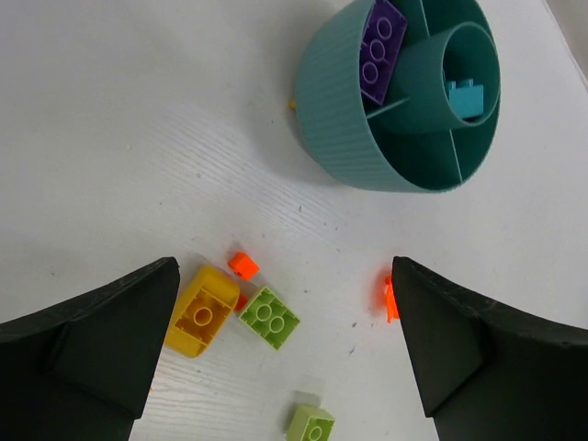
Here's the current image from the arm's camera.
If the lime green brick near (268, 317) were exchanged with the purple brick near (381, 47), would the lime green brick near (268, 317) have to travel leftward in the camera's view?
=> no
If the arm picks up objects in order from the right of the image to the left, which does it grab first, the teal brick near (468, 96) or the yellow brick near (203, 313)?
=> the teal brick
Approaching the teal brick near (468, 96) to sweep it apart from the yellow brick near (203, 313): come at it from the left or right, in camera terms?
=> left
